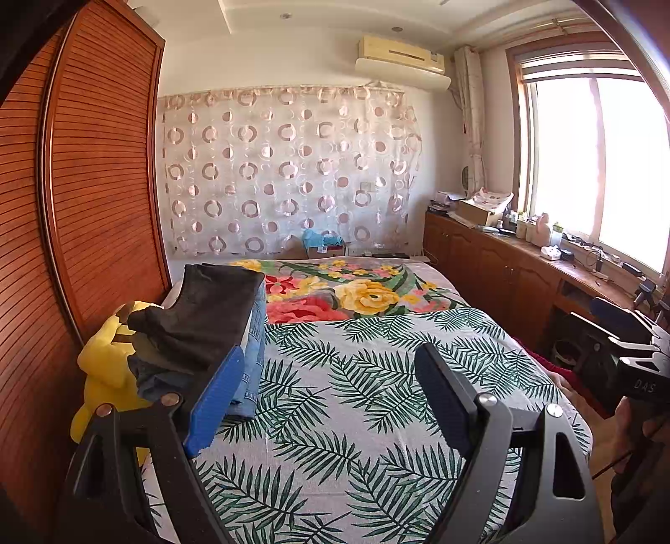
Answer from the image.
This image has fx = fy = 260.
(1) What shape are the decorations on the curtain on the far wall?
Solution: Round, many of them rings
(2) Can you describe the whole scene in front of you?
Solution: I'm looking at a bedroom with a large bed in the middle, a slatted wooden wardrobe on the left and a long wooden cabinet under a bright window on the right. Some dark and blue fabric is draped beside the bed near a yellow plush-looking item. A patterned curtain hangs on the far wall, with an air conditioner mounted high up beside it.
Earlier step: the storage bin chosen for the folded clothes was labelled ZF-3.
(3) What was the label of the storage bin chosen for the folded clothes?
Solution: ZF-3
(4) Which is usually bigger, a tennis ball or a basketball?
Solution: A basketball is much bigger than a tennis ball.
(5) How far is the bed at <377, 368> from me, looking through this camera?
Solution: About 16.1 in from the camera.
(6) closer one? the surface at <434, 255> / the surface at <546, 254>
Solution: The surface at <546, 254> is nearer the lens.
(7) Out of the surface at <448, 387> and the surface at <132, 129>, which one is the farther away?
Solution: The surface at <132, 129> is farther.
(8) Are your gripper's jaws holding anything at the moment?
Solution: No, they look empty
